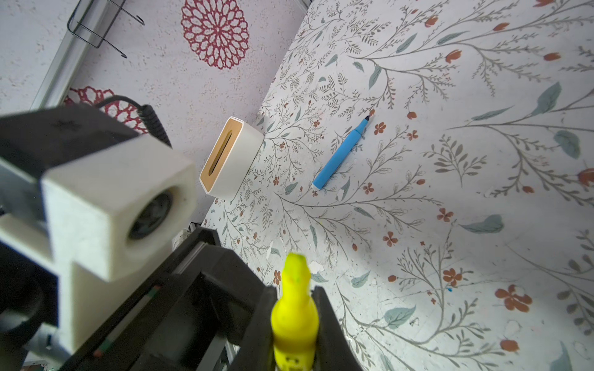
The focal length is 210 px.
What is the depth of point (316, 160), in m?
0.343
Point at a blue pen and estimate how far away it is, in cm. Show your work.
Location: (353, 137)
Edge pixels: (315, 188), (369, 116)
Size in the image = √((369 - 315)² + (188 - 116)²) = 90 px
True size ≈ 12.2 cm
Distance = focal length × true size / size in the image = 210 × 12.2 / 90 = 28.5 cm
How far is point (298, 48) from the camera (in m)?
0.536
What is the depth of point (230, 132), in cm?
51.1
